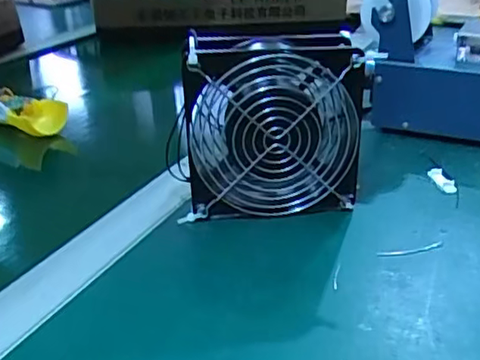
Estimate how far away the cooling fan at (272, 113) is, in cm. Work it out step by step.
Edge pixels: (272, 35), (272, 217)
True size ≈ 13.1 cm
Apparent size = 217 - 35 = 182 px
Focal length ≈ 580 px
Distance from the camera = focal length * true size / apparent size = 580 * 13.1 / 182 = 41.7 cm
